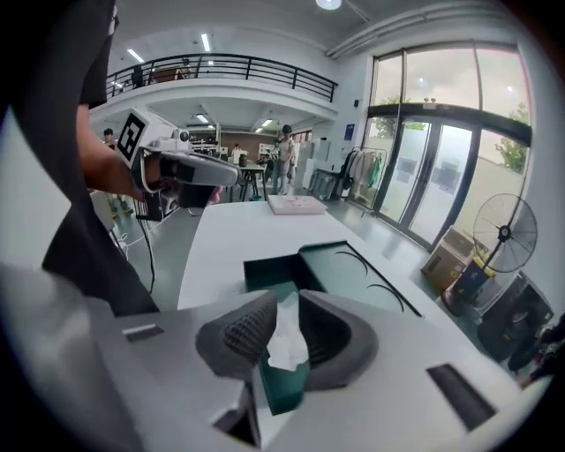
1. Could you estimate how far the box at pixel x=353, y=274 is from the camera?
Roughly 24.5 cm from the viewpoint.
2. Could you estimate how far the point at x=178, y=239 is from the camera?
Roughly 149.7 cm from the viewpoint.
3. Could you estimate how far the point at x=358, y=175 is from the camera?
Roughly 273.6 cm from the viewpoint.
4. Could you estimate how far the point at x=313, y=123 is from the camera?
Roughly 439.9 cm from the viewpoint.
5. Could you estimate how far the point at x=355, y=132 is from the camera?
Roughly 289.3 cm from the viewpoint.
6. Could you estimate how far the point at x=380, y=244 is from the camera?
Roughly 198.7 cm from the viewpoint.
